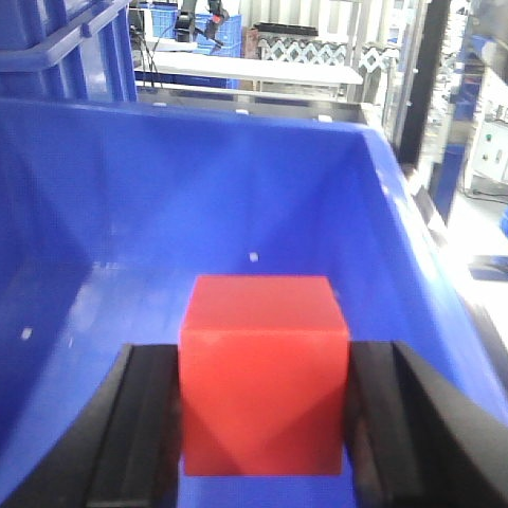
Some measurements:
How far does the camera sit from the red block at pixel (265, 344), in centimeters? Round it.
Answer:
~10 cm
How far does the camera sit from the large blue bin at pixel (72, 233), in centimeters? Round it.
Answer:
~51 cm
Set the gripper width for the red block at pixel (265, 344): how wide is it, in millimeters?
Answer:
~33 mm
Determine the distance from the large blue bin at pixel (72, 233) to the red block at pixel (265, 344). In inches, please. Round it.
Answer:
~18 in
